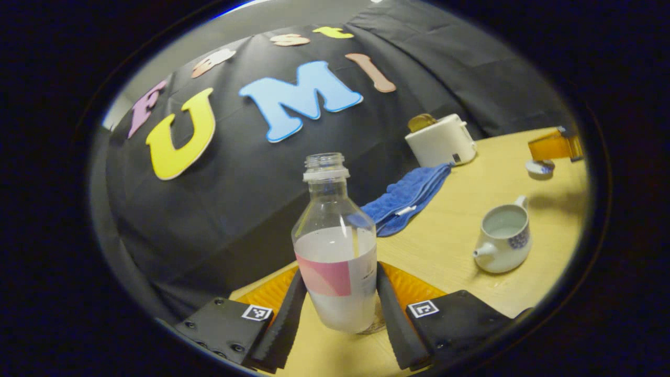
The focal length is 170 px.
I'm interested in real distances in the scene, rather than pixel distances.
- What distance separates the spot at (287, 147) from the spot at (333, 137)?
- Approximately 15.0 centimeters
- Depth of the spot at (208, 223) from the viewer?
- Approximately 39.4 centimeters
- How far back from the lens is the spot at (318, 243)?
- Approximately 9.5 centimeters
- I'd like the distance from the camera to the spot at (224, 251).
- Approximately 40.8 centimeters
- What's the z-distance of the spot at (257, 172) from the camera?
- Approximately 44.1 centimeters
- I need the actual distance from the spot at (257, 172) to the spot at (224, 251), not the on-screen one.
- Approximately 30.0 centimeters
